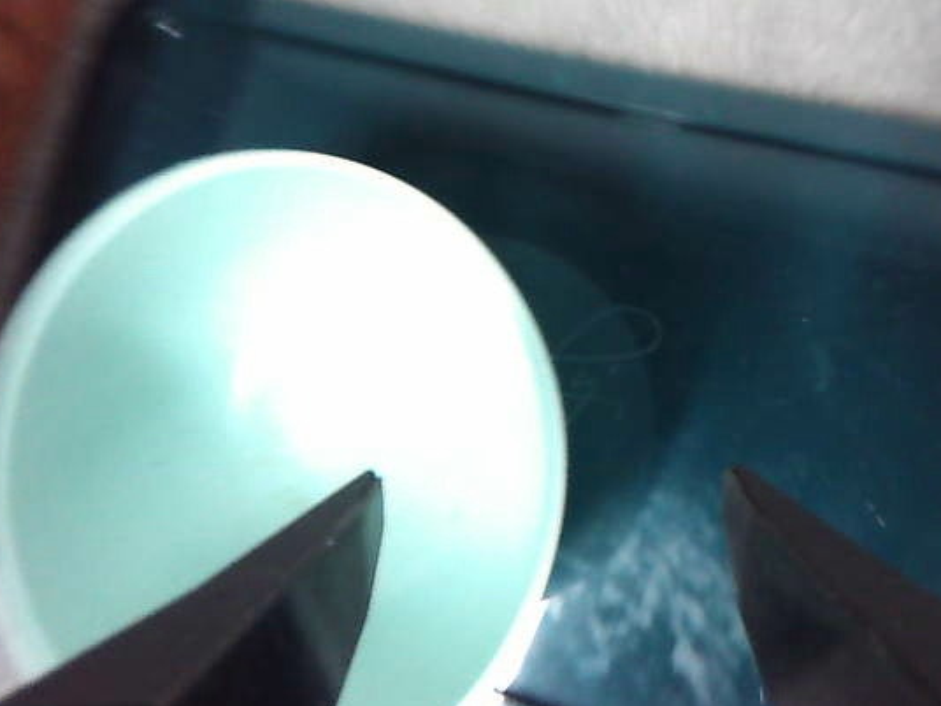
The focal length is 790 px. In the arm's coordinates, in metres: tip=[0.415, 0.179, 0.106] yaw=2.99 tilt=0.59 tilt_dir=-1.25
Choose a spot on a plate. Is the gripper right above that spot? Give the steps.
Plate: pixel (290, 396)
Spot straight below the gripper: (571, 490)
Error right in the picture: about -0.086 m
Error up in the picture: about 0.017 m
Picture right, in the arm's axes = (cos(yaw), sin(yaw)) = (cos(2.99), sin(2.99)) = (-0.989, 0.151)
Picture up, in the arm's axes = (-sin(yaw), cos(yaw)) = (-0.151, -0.989)
Move = error right * picture right + error up * picture up = -0.086 * (-0.989, 0.151) + 0.017 * (-0.151, -0.989) = (0.082, -0.030) m
New position = tip + move = (0.415, 0.179) + (0.082, -0.030) = (0.497, 0.149) m
Distance to move = sqrt(0.082^2 + (-0.030)^2) = 0.087 m
Lined up (within 0.02 m)? 0.087 >= 0.02, so no
